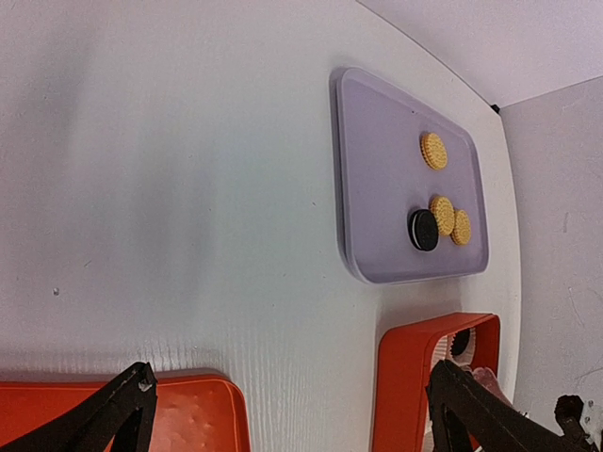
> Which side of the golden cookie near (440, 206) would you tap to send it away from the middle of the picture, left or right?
left
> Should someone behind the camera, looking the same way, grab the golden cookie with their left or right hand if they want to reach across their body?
left
